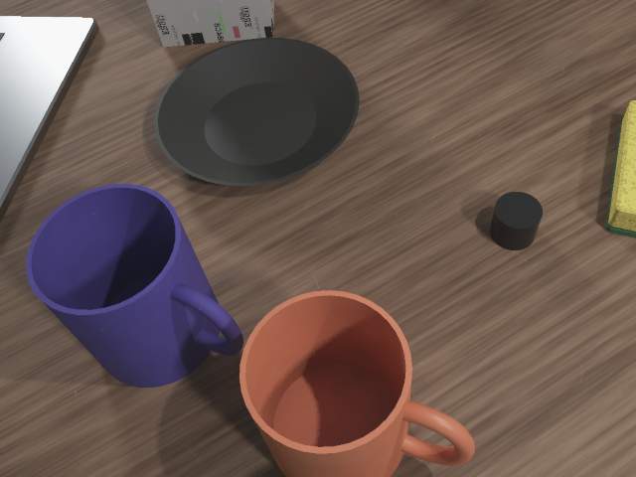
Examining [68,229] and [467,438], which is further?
[68,229]

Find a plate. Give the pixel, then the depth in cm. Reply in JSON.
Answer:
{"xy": [256, 111], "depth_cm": 54.7}

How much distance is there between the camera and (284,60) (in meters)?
0.566

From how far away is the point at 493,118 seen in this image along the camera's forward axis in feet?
1.716

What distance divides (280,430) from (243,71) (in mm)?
323

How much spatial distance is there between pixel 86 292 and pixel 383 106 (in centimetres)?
28.1

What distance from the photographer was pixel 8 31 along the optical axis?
0.631 metres

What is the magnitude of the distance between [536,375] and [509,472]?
0.064 metres

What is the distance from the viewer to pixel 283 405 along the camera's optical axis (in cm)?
40.0

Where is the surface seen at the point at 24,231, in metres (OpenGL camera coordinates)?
(-0.230, 0.006, -0.503)

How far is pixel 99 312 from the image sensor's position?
0.334m

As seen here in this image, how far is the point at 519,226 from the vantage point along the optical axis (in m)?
0.431

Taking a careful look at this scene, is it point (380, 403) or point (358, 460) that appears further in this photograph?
point (380, 403)

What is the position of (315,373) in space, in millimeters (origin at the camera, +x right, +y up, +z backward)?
(-2, -86, -410)

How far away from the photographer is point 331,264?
459 mm

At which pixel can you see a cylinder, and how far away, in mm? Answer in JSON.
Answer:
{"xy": [516, 221], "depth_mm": 433}

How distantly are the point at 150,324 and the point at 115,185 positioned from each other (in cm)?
8.8

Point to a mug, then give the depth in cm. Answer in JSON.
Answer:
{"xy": [339, 391], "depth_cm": 40.2}

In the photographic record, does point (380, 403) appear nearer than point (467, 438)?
No

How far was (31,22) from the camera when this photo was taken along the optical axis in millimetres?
636
